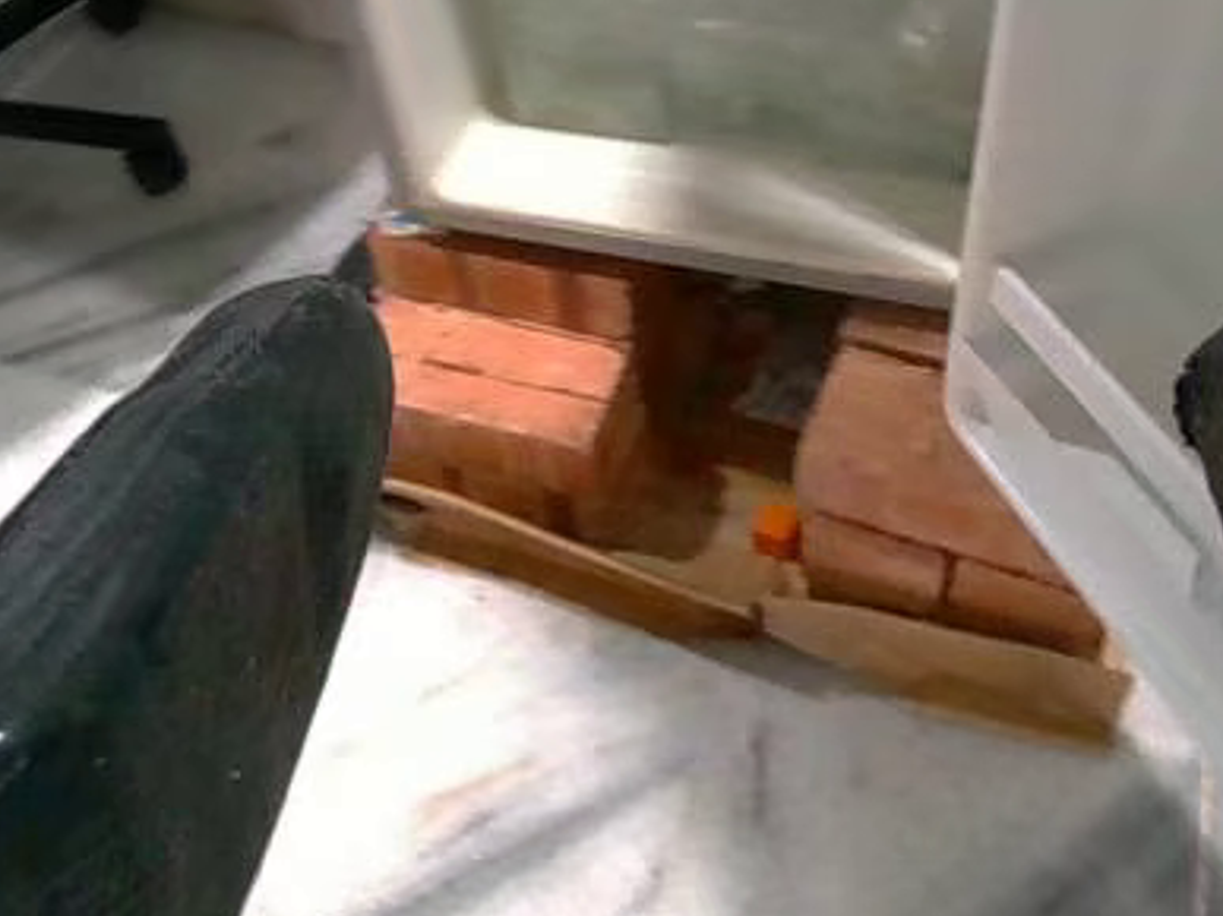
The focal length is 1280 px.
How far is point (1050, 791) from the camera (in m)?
0.811
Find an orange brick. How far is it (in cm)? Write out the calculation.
Pixel: (873, 570)
Opposite edges: (805, 552), (942, 586)
Size in pixels = √((942 - 805)² + (586 - 552)²) = 141 px
Actual size ≈ 8.9 cm
Distance from the camera = focal length · actual size / size in pixels = 1280 · 8.9 / 141 = 80.8 cm
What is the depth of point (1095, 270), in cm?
54.9
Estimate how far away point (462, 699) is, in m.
0.874
